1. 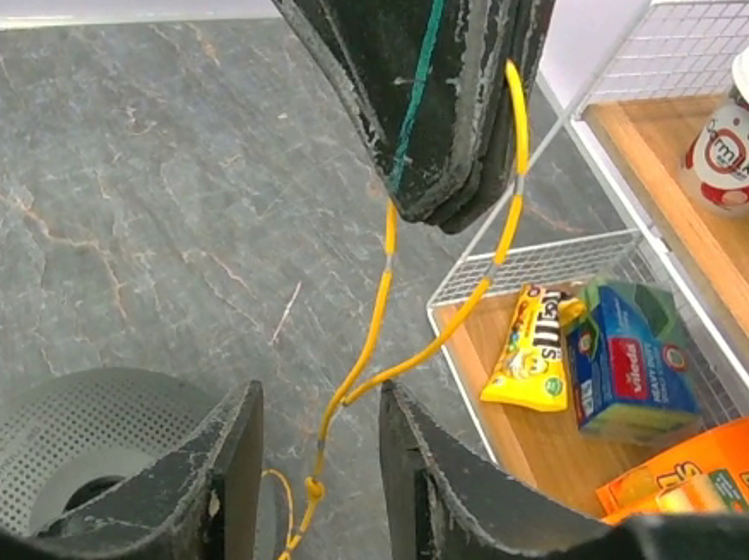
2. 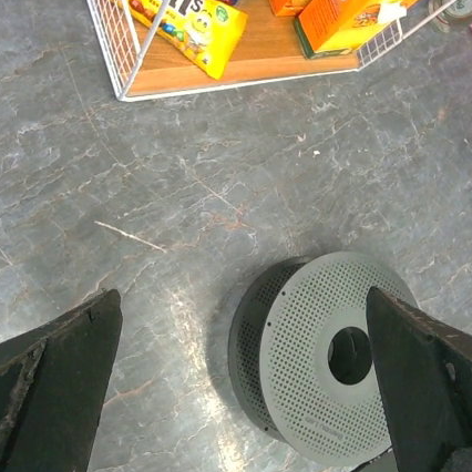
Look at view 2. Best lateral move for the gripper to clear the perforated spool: left.
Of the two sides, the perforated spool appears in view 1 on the left.
